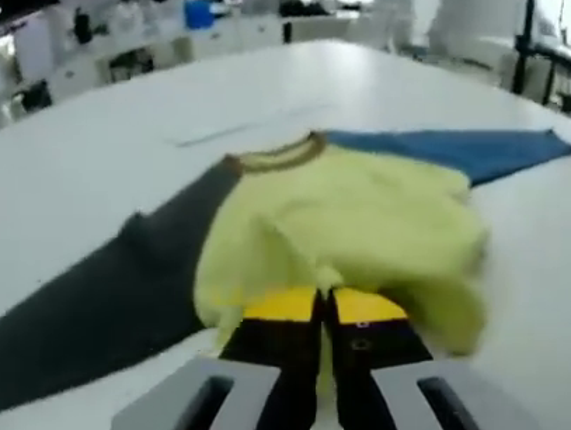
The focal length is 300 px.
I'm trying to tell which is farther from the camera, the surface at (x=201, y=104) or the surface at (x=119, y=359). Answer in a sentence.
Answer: Measured from the camera, the farther of the surface at (x=201, y=104) and the surface at (x=119, y=359) is the surface at (x=201, y=104).
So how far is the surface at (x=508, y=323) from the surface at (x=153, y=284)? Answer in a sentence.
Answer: Measured point to point, the surface at (x=508, y=323) and the surface at (x=153, y=284) are 286 millimetres apart.
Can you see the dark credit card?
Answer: No.
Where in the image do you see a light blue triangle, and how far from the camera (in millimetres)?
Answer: The camera can't see the light blue triangle from here.
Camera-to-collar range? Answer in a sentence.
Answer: The collar has a depth from the camera of 373 millimetres.
